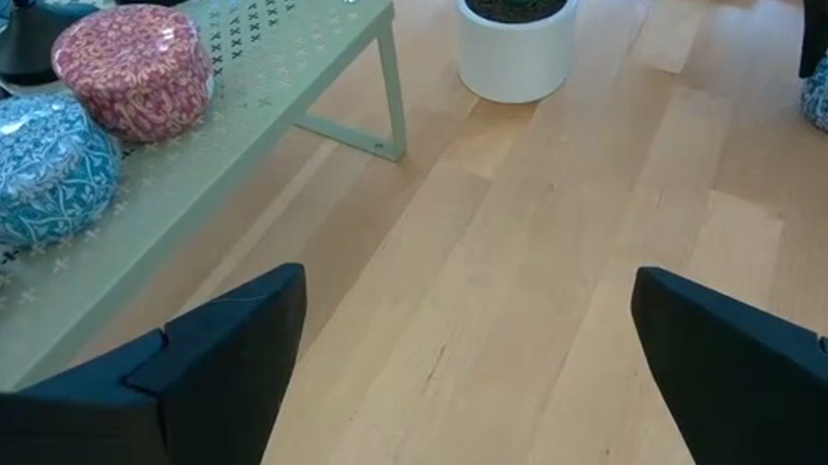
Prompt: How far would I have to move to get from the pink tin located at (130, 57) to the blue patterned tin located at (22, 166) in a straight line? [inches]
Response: 2.5

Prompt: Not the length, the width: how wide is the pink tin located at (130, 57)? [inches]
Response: 2.2

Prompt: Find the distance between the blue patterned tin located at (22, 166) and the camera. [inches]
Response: 7.8

